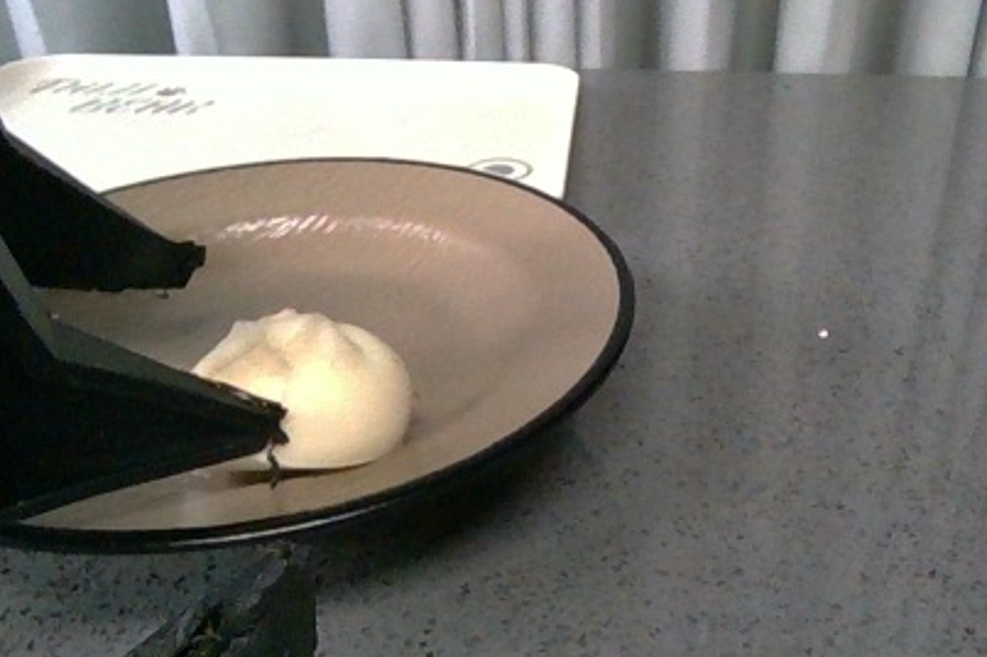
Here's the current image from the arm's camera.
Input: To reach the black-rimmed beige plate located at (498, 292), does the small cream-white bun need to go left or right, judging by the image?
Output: right
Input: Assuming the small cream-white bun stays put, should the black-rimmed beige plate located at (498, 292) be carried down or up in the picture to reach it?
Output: down
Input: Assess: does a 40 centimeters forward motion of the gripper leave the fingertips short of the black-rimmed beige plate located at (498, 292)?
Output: no
